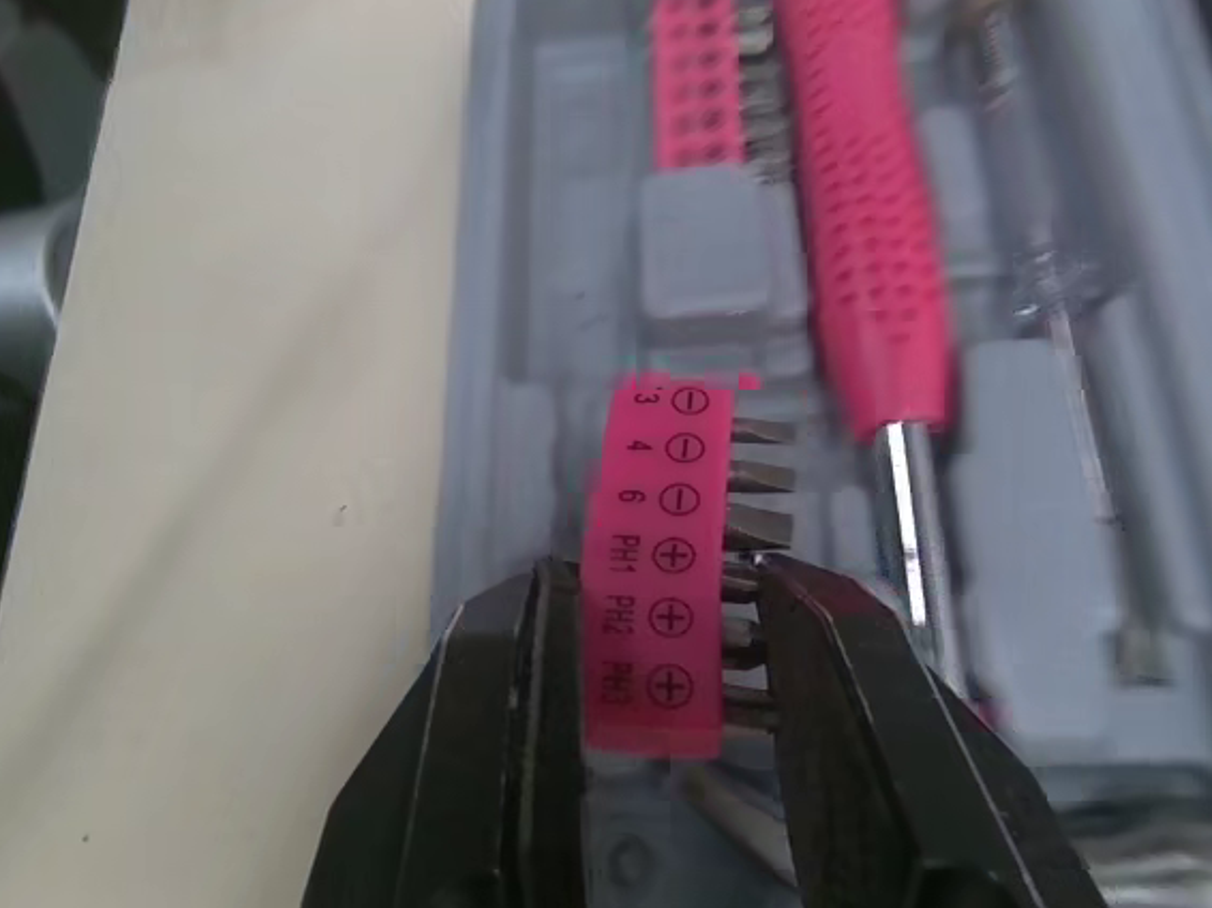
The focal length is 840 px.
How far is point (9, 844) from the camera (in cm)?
12.7
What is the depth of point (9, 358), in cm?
20.8
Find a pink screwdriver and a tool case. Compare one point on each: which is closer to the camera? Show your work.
Pink screwdriver: at (885, 330), depth ≈ 13.1 cm
Tool case: at (613, 262), depth ≈ 15.2 cm
Comparison: 13.1 < 15.2
Closer to the camera: pink screwdriver
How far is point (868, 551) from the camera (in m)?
0.123
